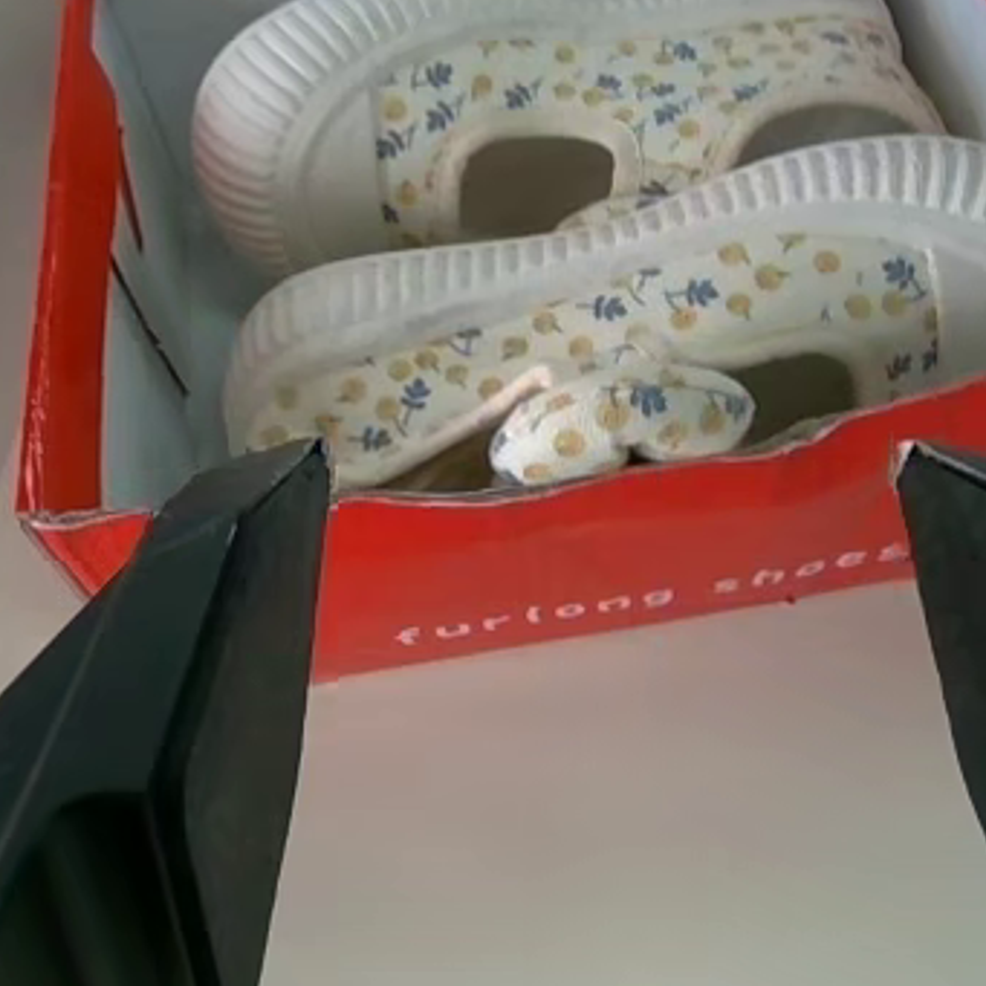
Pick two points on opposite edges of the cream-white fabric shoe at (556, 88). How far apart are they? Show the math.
Real span: about 14.7 cm
Edge pixels: (195, 145), (898, 36)
Apparent span = sqrt((898 - 195)^2 + (145 - 36)^2) = 711 px
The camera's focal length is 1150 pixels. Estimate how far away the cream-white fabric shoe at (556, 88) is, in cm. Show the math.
Distance = focal length * real span / apparent span = 1150 * 14.7 / 711 = 23.8 cm
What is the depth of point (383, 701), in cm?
22.9
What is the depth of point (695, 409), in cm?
18.0
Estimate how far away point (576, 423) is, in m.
0.181
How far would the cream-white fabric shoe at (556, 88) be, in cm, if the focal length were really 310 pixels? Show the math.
Distance = focal length * real span / apparent span = 310 * 14.7 / 711 = 6.4 cm
